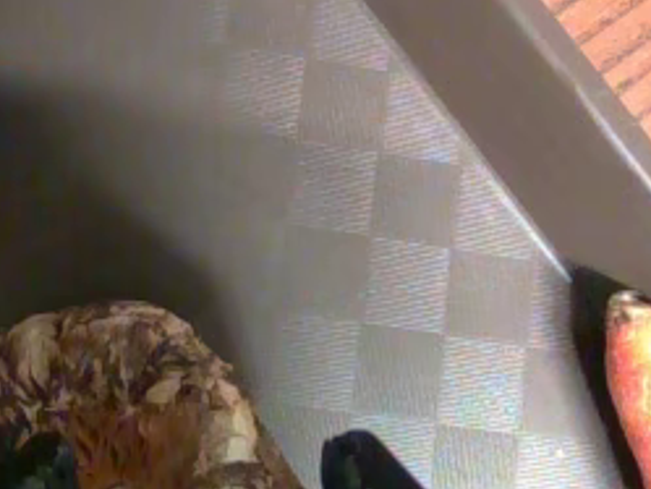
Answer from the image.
So how far away from us is pixel (354, 411) in this picture? 12.5 centimetres.
Which is nearest the camera out of pixel (27, 362) and pixel (30, 50)? Pixel (27, 362) is nearer the lens.
Work out how far the brown serving tray at pixel (409, 231) is from the camera's viewpoint. 12.9 centimetres, roughly.
What's the range from the camera to pixel (275, 145)? It's 12.5 centimetres away.
